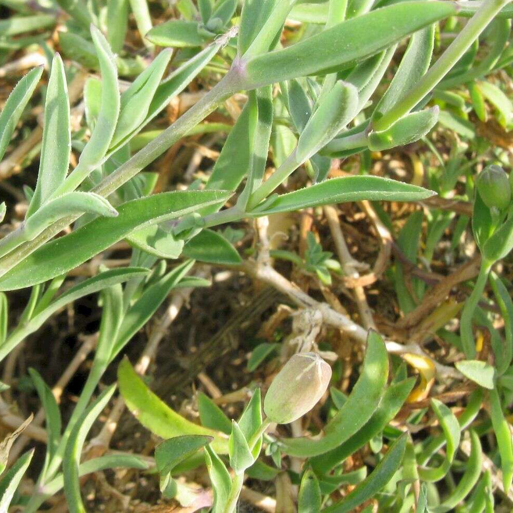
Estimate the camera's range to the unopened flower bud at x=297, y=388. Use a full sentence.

In this image, the depth of the unopened flower bud at x=297, y=388 is roughly 22.2 centimeters.

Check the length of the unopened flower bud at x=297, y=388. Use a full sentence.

The actual length of the unopened flower bud at x=297, y=388 is close to 1.3 centimeters.

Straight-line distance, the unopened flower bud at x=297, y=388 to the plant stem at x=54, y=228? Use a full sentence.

The 3D distance between the unopened flower bud at x=297, y=388 and the plant stem at x=54, y=228 comes to 5.0 centimeters.

